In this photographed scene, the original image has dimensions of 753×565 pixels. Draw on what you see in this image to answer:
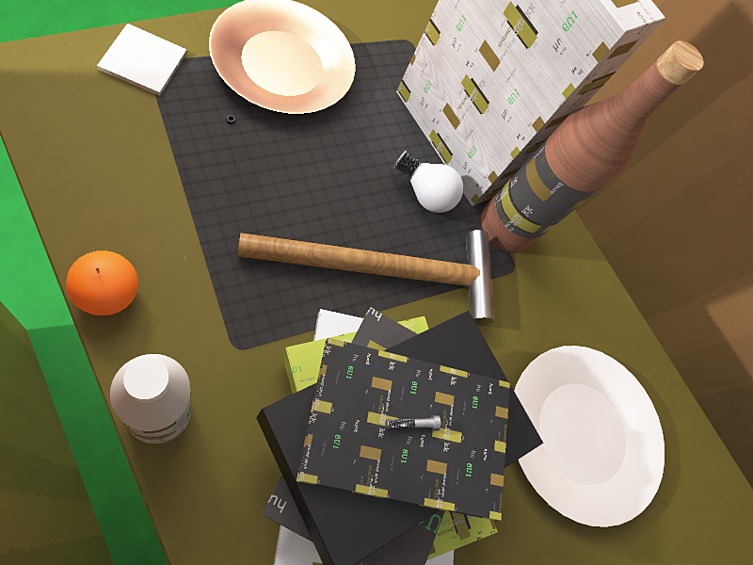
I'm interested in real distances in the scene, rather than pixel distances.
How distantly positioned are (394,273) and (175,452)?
0.287m

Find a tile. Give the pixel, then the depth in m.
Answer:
(142, 59), 0.660 m

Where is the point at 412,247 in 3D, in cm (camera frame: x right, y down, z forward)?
(4.3, -4.2, 67.7)

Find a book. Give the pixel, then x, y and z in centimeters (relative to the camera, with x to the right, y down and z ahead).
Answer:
[407,455], at (2.5, 14.2, 46.9)

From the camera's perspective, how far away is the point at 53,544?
0.800m

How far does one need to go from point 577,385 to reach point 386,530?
31.9 centimetres

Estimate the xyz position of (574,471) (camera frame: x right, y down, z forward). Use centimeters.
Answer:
(21.7, 20.6, 62.5)

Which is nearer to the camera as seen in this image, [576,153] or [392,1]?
[576,153]

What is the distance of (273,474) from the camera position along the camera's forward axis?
541 mm

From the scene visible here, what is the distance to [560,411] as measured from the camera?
64.8 centimetres

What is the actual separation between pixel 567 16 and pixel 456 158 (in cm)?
23.4

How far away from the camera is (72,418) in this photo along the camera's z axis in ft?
4.222

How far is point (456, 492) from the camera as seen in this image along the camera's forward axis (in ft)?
1.541

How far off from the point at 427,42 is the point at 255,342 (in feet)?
1.300

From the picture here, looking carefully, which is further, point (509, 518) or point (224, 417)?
point (509, 518)

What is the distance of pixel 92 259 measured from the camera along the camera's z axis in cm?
51.5

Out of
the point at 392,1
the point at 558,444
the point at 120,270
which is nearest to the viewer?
the point at 120,270

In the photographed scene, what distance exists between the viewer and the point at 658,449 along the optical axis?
652 millimetres

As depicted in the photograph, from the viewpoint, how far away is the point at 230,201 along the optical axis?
63.2 cm
